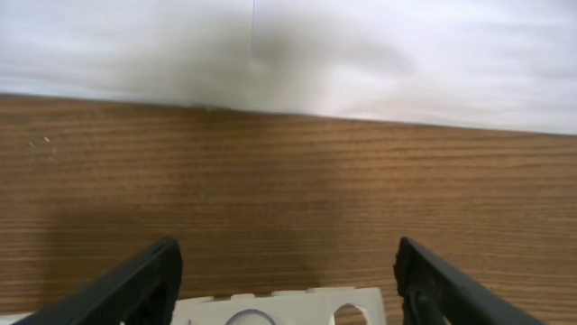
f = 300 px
What's the depth to the white rack located at column 280, row 305? Round it. The white rack located at column 280, row 305 is at a depth of 0.12 meters.
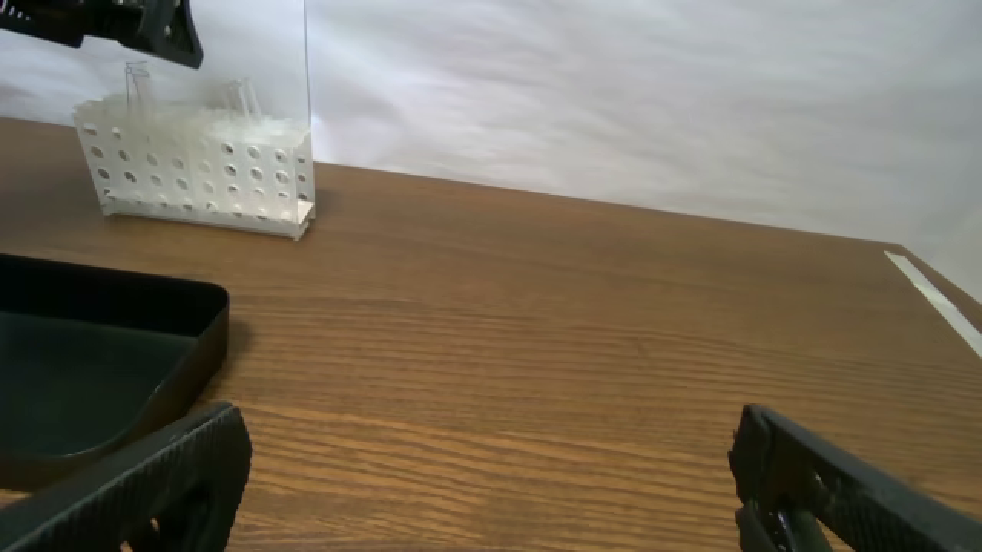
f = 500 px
What's the depth to the tray located at column 92, row 361? Round it. The tray located at column 92, row 361 is at a depth of 0.31 meters.
